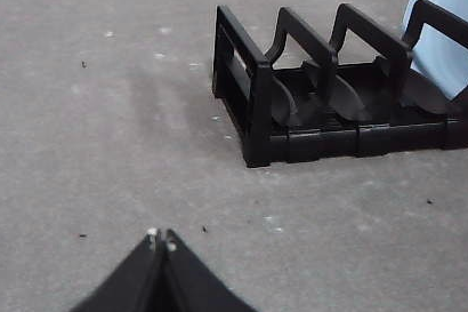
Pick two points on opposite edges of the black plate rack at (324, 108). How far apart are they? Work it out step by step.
Actual span ≈ 11.1 cm
Opposite edges: (362, 13), (366, 155)
Span in the image = sqrt((366 - 362)^2 + (155 - 13)^2) = 142 px
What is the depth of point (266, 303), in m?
0.264
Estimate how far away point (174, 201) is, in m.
0.333
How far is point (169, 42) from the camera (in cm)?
56.0
